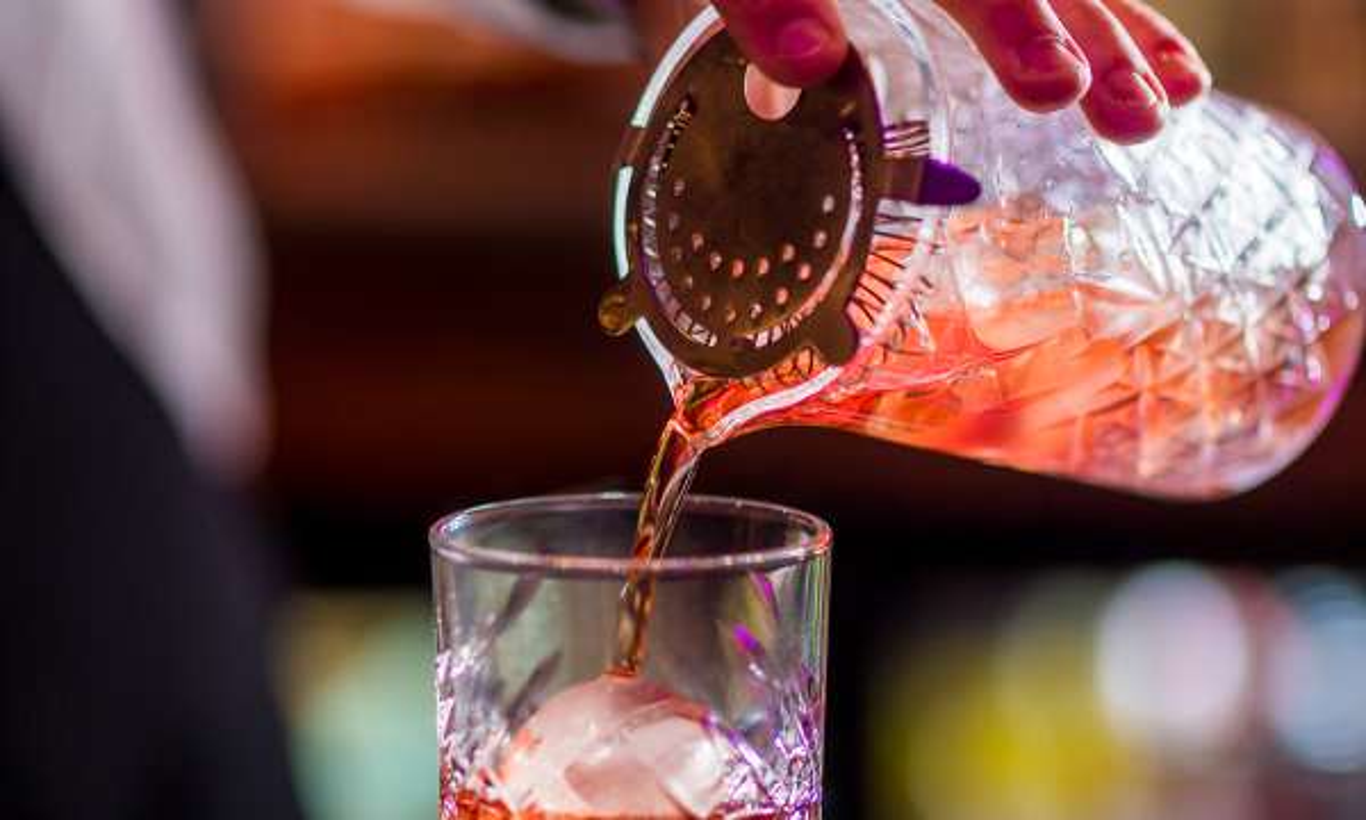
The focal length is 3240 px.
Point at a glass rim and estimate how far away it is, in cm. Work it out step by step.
Position in the image: (629, 566)
Opposite edges: (429, 534), (829, 538)
Span in the image = √((829 - 429)² + (538 - 534)²) = 400 px
Physical span ≈ 8.7 cm
Depth = focal length × physical span / span in the image = 3240 × 8.7 / 400 = 70.5 cm
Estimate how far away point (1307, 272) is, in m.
0.838
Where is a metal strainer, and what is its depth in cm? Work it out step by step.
Position in the image: (759, 212)
Opposite edges: (622, 331), (873, 85)
Span in the image = √((873 - 622)² + (331 - 85)²) = 351 px
Physical span ≈ 7.7 cm
Depth = focal length × physical span / span in the image = 3240 × 7.7 / 351 = 71.1 cm
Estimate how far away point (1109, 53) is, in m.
0.749
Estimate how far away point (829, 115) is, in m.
0.695
